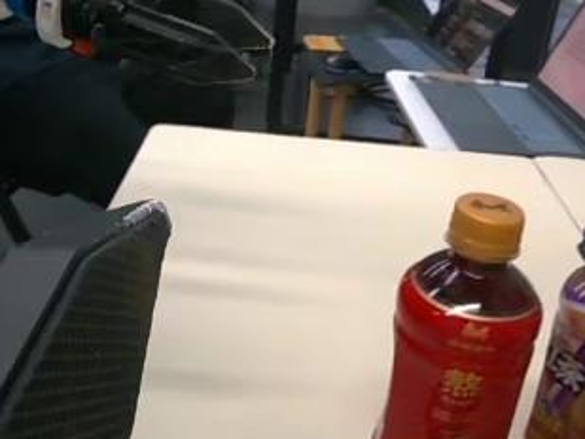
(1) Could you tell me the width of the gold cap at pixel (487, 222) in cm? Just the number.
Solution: 2.9
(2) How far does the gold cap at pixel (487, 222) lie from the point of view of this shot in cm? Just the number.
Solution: 30.1
